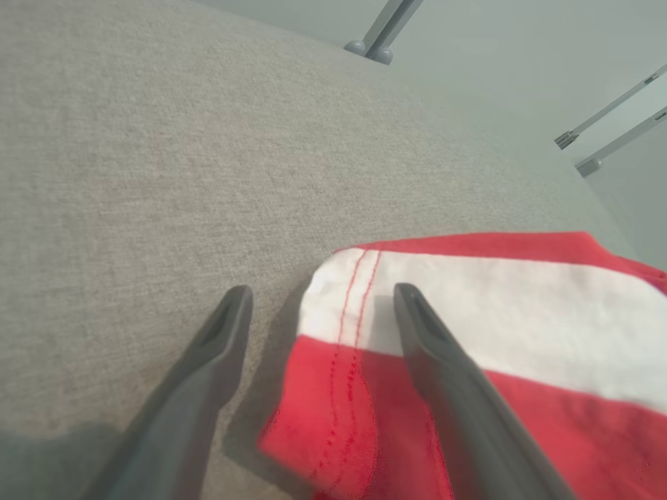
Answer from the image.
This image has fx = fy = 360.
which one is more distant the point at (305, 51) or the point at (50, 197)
the point at (305, 51)
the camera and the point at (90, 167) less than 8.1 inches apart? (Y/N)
Y
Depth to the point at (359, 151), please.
8.4 inches
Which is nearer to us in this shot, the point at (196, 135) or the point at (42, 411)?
the point at (42, 411)
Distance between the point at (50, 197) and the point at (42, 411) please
2.4 inches
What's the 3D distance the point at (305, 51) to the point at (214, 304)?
7.8 inches
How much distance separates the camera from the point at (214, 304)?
4.6 inches
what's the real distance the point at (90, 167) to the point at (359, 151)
5.6 inches
